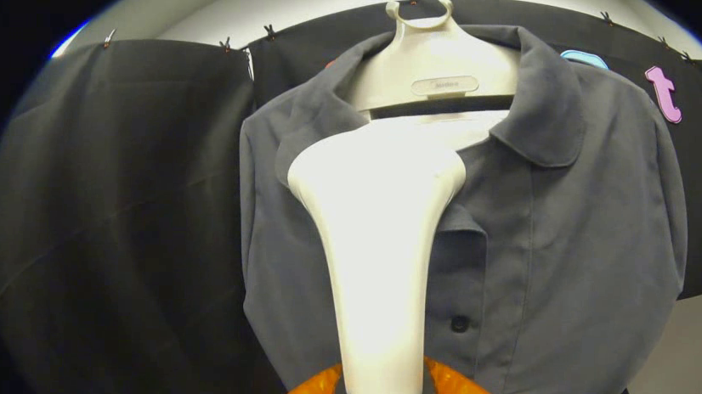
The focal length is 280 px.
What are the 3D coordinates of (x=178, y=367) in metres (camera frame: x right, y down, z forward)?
(-0.495, 0.477, 0.500)

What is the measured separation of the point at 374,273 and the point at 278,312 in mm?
203

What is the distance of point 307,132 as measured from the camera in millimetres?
226

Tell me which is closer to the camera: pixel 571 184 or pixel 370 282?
pixel 370 282

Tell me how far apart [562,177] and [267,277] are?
28.1 cm

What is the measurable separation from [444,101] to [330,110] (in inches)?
3.40

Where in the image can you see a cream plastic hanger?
[432,59]

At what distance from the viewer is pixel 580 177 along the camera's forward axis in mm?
150

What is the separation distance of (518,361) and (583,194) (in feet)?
0.586

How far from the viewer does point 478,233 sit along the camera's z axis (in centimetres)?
17.9

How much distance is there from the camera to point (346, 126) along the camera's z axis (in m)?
0.203

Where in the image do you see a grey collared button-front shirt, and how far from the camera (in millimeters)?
(555, 238), 161 millimeters

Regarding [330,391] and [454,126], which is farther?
[454,126]

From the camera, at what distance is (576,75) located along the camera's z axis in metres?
0.143

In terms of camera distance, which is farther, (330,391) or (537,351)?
(537,351)

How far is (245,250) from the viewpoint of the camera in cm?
28.2

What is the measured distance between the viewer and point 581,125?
0.146 metres

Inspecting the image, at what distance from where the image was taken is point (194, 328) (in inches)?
23.47

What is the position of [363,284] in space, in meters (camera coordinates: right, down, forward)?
(0.004, 0.039, 0.102)
